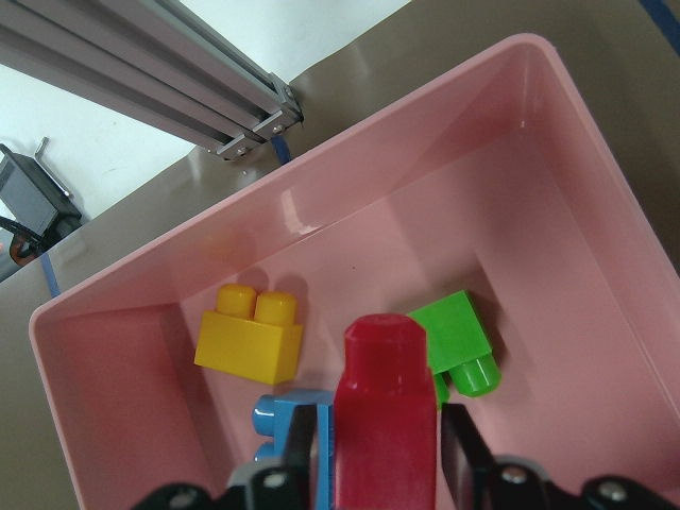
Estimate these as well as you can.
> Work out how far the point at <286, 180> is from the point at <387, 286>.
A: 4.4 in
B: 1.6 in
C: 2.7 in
A: 4.4 in
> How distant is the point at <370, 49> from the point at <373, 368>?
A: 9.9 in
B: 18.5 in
A: 9.9 in
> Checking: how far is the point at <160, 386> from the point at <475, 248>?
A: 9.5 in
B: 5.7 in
A: 9.5 in
